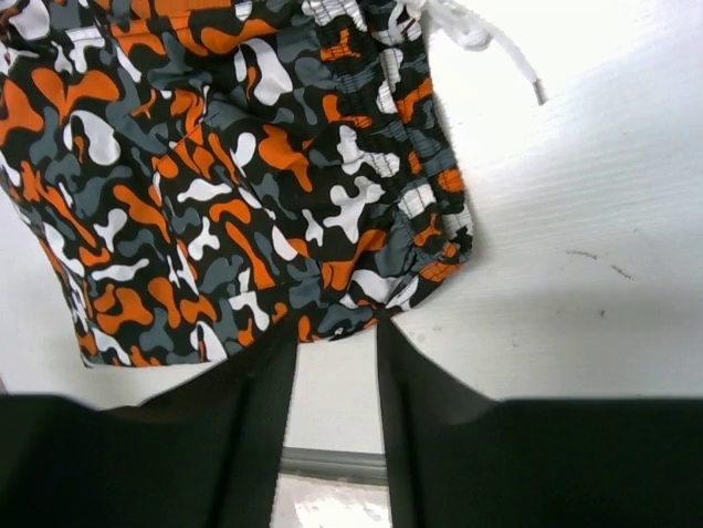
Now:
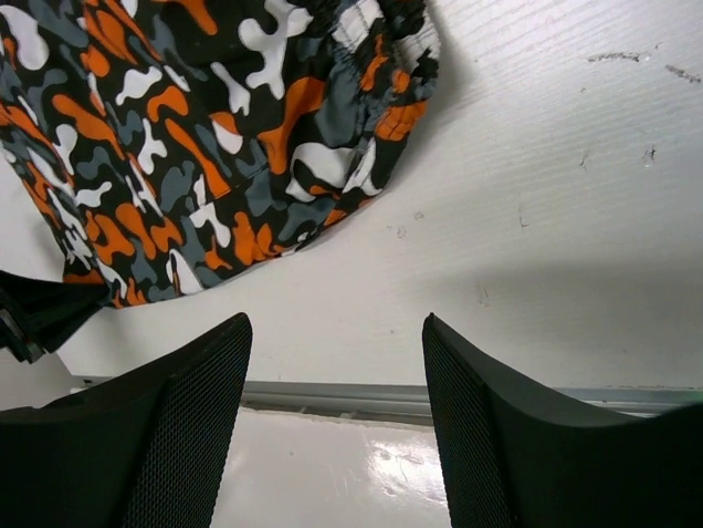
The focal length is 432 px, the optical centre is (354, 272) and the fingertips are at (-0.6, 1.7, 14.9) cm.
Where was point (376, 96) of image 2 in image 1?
[426, 251]
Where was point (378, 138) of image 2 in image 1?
[421, 277]
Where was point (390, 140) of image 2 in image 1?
[431, 280]
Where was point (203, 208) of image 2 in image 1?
[245, 295]
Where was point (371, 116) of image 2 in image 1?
[419, 262]
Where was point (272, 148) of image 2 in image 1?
[339, 272]
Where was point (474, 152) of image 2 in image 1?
[485, 292]
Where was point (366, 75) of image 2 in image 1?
[419, 235]
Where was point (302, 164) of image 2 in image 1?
[356, 284]
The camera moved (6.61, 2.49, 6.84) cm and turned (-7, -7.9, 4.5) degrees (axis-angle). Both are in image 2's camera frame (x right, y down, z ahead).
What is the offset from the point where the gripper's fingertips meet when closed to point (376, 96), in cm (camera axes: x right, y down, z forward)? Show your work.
Same point in image 1: (426, 251)
Lens distortion: small
Corrected for the turn = (426, 251) rotated by (7, 7.9, -4.5) degrees = (487, 188)
Disparity in x = 487 - 376 = 111 px
Pixels from centre = 487 - 354 = 133 px
Depth = (focal length * move right - pixels from centre * move ahead) / disparity = (432 * 6.61 - 133 * 6.84) / 111 = (2855.52 - 909.72) / 111 = 1945.8 / 111 = 17.5 cm
Right of the camera = (x - centre x) * depth / focal length = (376 - 354) * 17.5 / 432 = 0.9 cm
Down from the camera = (y - centre y) * depth / focal length = (96 - 272) * 17.5 / 432 = -7.1 cm
From the fingertips = (right, down, depth) - fingertips = (0.9, -7.1, 17.5) - (-0.6, 1.7, 14.9) = (1.5, -8.8, 2.6) cm
Between the fingers? no
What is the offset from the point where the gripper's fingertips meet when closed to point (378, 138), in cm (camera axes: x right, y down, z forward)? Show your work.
Same point in image 1: (421, 277)
Lens distortion: small
Corrected for the turn = (421, 277) rotated by (7, 7.9, -4.5) degrees = (483, 215)
Disparity in x = 483 - 378 = 105 px
Pixels from centre = 483 - 354 = 129 px
Depth = (focal length * move right - pixels from centre * move ahead) / disparity = (432 * 6.61 - 129 * 6.84) / 105 = (2855.52 - 882.36) / 105 = 1973.16 / 105 = 18.8 cm
Right of the camera = (x - centre x) * depth / focal length = (378 - 354) * 18.8 / 432 = 1.0 cm
Down from the camera = (y - centre y) * depth / focal length = (138 - 272) * 18.8 / 432 = -5.8 cm
From the fingertips = (right, down, depth) - fingertips = (1.0, -5.8, 18.8) - (-0.6, 1.7, 14.9) = (1.6, -7.5, 3.9) cm
Between the fingers? no
